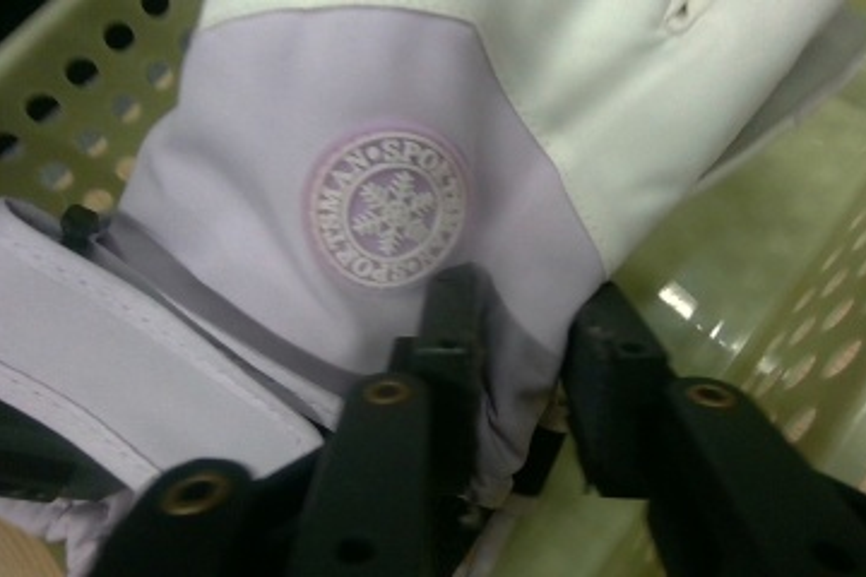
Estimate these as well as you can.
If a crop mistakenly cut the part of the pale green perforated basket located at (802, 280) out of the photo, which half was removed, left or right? right
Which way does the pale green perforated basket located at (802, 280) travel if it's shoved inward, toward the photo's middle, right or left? left
